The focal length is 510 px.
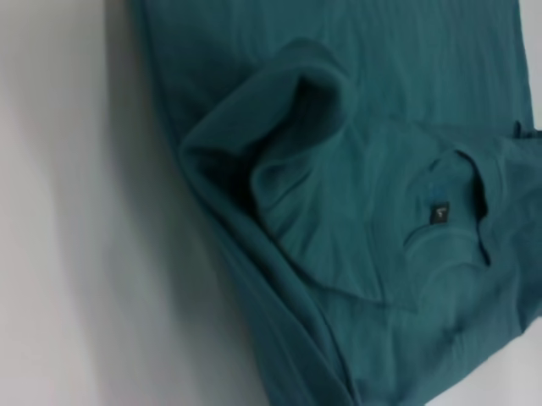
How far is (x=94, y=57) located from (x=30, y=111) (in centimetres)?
3.4

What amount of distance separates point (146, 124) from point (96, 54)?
0.032m

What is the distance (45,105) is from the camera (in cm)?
18.0

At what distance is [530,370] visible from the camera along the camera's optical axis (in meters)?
0.521

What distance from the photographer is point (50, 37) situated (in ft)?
0.598

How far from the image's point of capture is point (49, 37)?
0.182 meters

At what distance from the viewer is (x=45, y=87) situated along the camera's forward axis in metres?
0.180

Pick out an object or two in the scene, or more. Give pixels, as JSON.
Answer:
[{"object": "open pocket", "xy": [288, 144]}]

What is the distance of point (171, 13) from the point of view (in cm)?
22.6

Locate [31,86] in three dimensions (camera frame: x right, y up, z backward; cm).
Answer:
(-7.9, 4.1, -17.7)

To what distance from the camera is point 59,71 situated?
18.4 centimetres

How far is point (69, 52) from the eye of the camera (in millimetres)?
187

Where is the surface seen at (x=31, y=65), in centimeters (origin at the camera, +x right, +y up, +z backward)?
(-7.9, 4.8, -17.7)
